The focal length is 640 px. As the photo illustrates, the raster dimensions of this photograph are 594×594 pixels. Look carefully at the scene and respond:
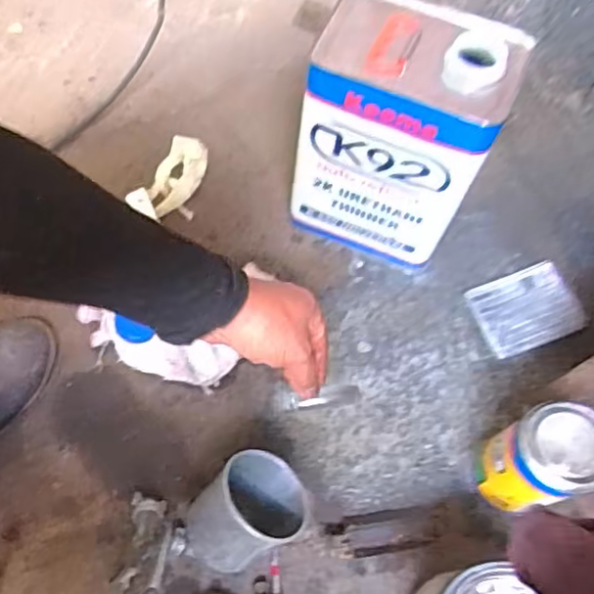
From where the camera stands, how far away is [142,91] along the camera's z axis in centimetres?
82.5

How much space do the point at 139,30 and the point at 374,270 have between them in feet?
1.519

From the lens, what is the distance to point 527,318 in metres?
0.726

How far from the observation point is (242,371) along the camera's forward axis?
0.672 metres

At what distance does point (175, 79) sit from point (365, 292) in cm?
38.9

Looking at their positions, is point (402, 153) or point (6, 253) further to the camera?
point (402, 153)

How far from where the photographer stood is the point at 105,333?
2.174ft

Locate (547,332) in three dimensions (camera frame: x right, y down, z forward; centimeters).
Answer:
(26.5, 3.9, 72.3)

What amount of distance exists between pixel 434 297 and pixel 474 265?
65 mm

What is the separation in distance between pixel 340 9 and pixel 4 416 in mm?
501

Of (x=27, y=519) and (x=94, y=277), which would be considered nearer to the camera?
(x=94, y=277)

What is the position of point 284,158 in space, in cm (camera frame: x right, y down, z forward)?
(-1.8, -17.3, 80.8)

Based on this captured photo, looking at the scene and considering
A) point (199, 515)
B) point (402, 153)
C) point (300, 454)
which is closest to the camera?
point (199, 515)

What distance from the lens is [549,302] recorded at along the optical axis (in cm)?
73.4

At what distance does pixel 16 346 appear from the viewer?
0.628m

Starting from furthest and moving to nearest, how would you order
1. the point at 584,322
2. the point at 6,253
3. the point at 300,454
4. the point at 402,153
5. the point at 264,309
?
the point at 584,322 → the point at 300,454 → the point at 402,153 → the point at 264,309 → the point at 6,253

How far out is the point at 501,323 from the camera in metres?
0.717

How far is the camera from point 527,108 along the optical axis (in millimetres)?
751

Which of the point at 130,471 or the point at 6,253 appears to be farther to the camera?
the point at 130,471

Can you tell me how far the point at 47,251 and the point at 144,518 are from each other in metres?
0.322

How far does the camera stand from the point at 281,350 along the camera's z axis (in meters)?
0.456

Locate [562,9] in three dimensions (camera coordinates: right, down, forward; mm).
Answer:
(261, -286, 682)

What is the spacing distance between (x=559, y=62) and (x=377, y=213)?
24.2 cm
